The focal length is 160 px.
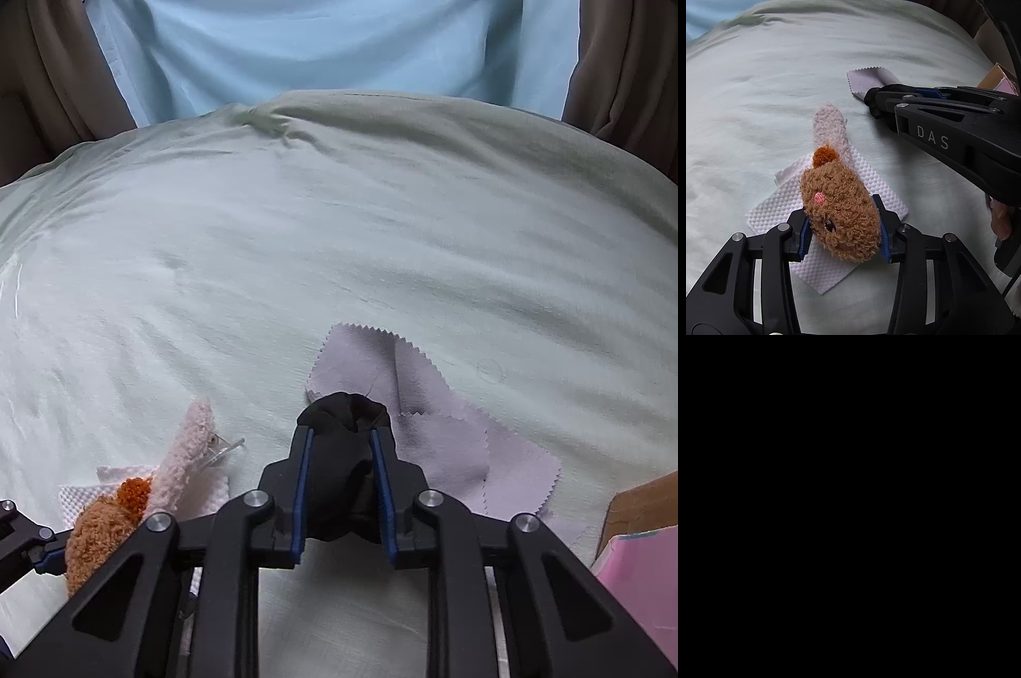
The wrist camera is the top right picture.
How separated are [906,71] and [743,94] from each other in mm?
228

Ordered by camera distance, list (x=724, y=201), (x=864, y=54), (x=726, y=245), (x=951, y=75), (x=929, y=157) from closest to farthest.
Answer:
1. (x=726, y=245)
2. (x=724, y=201)
3. (x=929, y=157)
4. (x=864, y=54)
5. (x=951, y=75)

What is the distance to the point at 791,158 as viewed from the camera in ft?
0.440

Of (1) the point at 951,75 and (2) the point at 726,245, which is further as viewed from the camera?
(1) the point at 951,75

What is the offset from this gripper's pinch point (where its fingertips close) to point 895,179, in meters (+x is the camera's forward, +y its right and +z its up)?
(0.012, 0.047, 0.016)

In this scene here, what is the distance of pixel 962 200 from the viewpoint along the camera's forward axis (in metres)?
0.149

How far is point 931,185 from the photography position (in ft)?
0.486

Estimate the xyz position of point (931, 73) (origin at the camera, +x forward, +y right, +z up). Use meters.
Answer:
(0.207, 0.134, 0.155)

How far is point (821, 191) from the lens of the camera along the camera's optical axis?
7.8 cm

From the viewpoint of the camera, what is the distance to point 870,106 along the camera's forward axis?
15.2 centimetres

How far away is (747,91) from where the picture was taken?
0.148 meters

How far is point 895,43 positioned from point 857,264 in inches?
13.07

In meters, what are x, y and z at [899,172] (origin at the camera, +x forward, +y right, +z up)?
(0.147, 0.044, -0.005)

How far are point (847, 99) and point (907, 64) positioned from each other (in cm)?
13.4

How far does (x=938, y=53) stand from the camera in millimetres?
237

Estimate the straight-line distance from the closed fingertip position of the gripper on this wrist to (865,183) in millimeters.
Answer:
23

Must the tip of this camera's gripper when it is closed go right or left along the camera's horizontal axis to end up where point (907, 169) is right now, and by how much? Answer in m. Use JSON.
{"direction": "right", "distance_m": 0.061}

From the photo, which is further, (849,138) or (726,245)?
(849,138)

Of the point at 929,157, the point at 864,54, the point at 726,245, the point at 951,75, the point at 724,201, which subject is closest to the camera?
the point at 726,245

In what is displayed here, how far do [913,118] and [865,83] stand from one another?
12.3 centimetres

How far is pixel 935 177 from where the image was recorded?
0.152 metres

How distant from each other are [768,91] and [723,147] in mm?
83

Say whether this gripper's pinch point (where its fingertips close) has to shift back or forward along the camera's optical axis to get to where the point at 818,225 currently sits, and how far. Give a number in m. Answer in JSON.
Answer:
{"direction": "back", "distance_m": 0.055}

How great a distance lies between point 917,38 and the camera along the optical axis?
9.57 inches

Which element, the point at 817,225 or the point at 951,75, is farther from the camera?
the point at 951,75

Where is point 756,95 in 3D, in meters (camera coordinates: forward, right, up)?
(0.148, -0.115, 0.085)

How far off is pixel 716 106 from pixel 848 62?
7.48 inches
